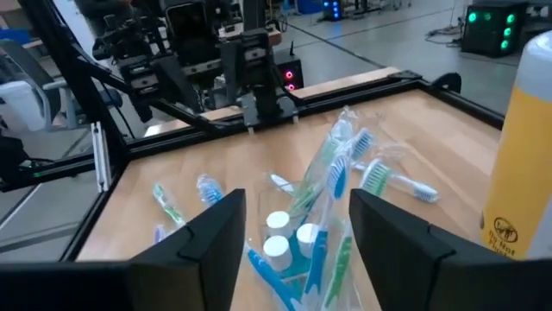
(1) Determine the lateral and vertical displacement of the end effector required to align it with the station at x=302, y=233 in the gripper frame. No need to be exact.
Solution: Right 1 inch / down 4 inches.
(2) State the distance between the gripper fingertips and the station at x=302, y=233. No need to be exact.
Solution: 6 inches.
